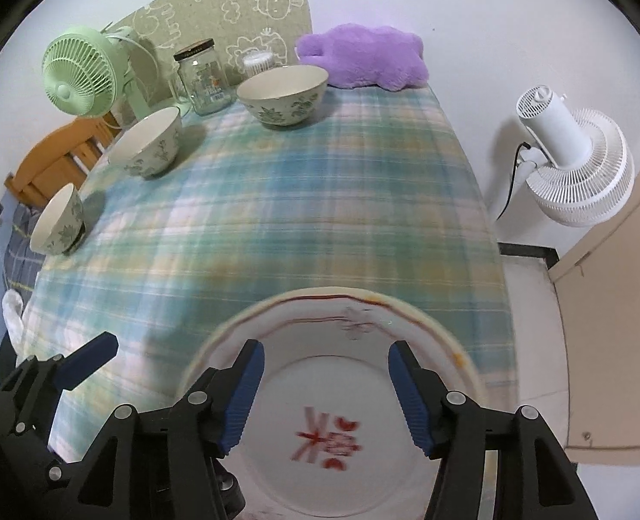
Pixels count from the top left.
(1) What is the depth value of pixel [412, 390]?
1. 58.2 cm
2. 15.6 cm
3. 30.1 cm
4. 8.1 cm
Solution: 4. 8.1 cm
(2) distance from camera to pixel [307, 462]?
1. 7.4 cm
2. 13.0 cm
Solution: 2. 13.0 cm
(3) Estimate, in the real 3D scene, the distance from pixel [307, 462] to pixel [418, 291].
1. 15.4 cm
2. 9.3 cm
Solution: 1. 15.4 cm
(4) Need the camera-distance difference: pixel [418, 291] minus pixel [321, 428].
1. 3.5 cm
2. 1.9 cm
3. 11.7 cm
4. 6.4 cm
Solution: 4. 6.4 cm
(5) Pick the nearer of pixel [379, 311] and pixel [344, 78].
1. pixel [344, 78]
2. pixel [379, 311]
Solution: 2. pixel [379, 311]
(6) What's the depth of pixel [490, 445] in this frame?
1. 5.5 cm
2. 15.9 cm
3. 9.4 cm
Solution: 1. 5.5 cm
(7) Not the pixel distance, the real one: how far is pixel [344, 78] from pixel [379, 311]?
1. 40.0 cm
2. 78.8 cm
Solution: 1. 40.0 cm
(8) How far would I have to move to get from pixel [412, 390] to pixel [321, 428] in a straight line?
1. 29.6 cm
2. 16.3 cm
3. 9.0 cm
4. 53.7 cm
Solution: 3. 9.0 cm
